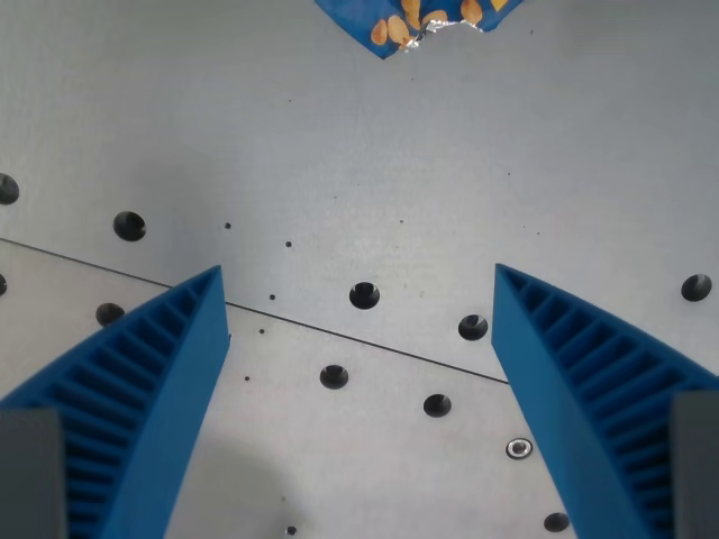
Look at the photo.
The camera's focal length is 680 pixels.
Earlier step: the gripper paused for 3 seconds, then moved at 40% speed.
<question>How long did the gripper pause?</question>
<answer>The gripper paused for 3 seconds.</answer>
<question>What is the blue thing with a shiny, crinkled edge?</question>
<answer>A bag with nuts pictured on it.</answer>
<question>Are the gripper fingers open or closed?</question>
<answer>Open.</answer>
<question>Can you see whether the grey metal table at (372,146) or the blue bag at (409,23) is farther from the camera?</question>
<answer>The grey metal table.</answer>
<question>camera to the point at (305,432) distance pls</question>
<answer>44.8 centimeters.</answer>
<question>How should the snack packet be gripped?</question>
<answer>Gently, to avoid crushing the contents.</answer>
